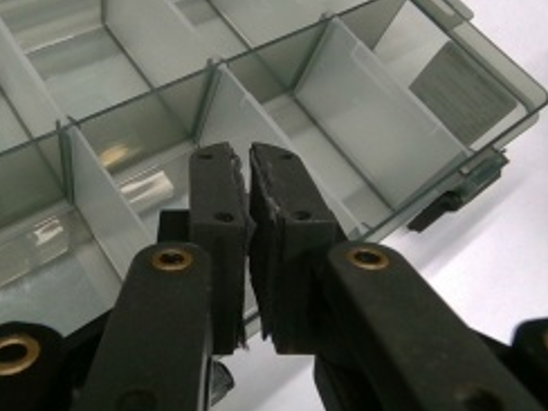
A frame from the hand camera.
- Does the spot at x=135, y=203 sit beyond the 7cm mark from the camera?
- Yes.
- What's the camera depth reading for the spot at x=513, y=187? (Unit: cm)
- 21.4cm.
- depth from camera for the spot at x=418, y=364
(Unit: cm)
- 5.7cm.
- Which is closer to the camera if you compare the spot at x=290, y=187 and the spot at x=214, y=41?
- The spot at x=290, y=187.
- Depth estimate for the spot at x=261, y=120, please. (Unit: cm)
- 13.7cm.
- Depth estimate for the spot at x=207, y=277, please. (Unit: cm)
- 7.0cm.
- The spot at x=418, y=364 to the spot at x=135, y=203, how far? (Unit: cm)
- 11.7cm.
